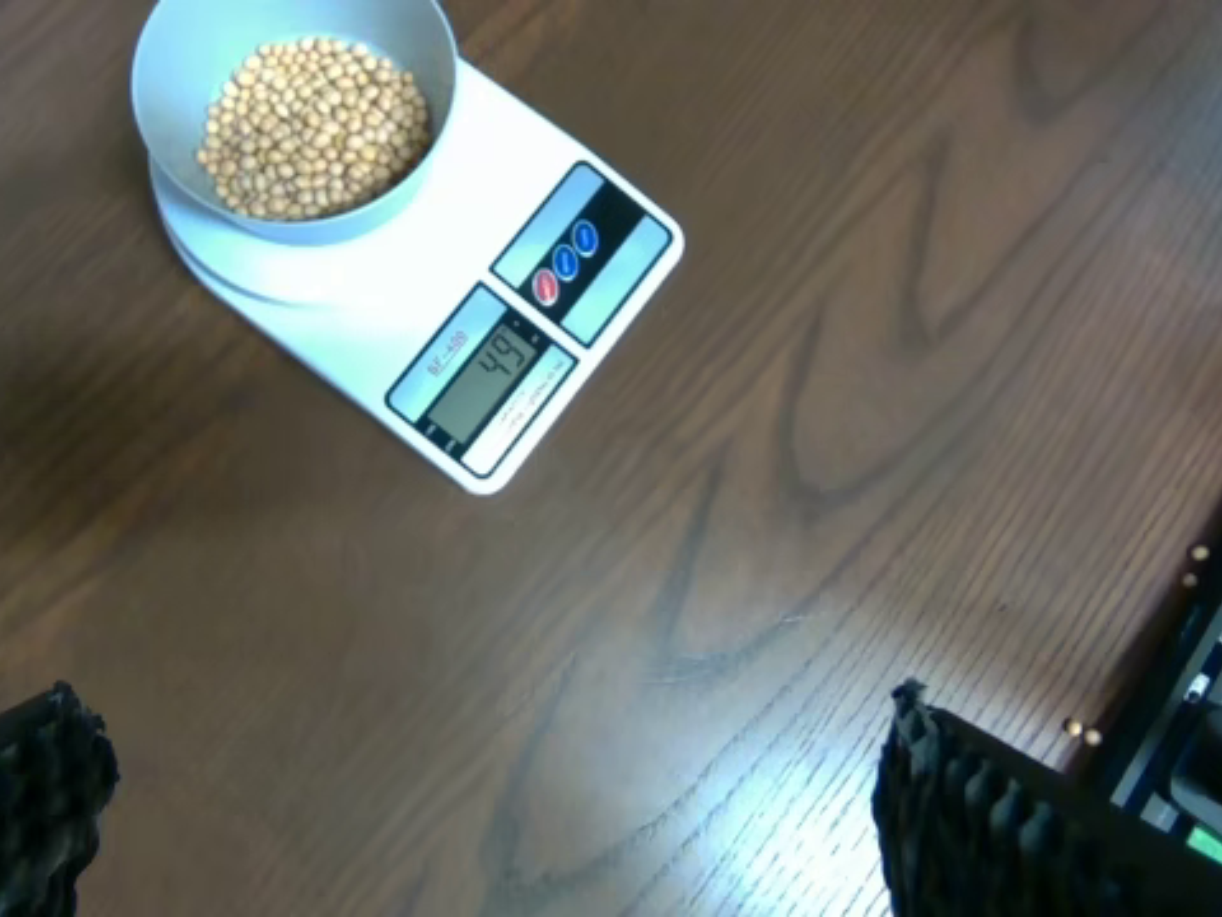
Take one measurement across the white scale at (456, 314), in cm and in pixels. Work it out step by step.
Actual span ≈ 15.2 cm
Opposite edges: (304, 360), (509, 95)
Span in pixels = sqrt((509 - 304)^2 + (360 - 95)^2) = 335 px
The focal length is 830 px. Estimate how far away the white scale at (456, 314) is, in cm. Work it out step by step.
Depth = focal length * actual span / span in pixels = 830 * 15.2 / 335 = 37.7 cm
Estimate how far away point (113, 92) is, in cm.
39.2
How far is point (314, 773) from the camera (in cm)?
34.2
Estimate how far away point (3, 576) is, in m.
0.351
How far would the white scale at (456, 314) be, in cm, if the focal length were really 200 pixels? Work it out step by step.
Depth = focal length * actual span / span in pixels = 200 * 15.2 / 335 = 9.1 cm
